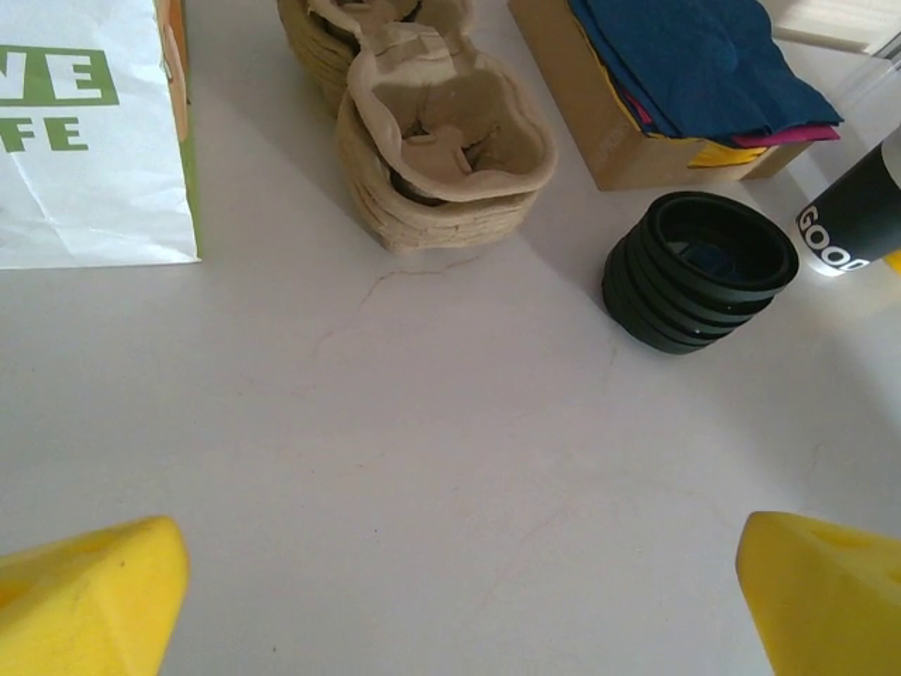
1. Give me the depth of the paper bag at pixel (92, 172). I need it in centimeters. A rough figure will do. Tell me briefly.
Roughly 22 cm.
2. Compute the x-y correction (end-effector frame, no approach) needed to point the gripper at the paper bag. I need it in centimeters. A rough figure will do. Tell me briefly.
14 cm left and 4 cm up, roughly.
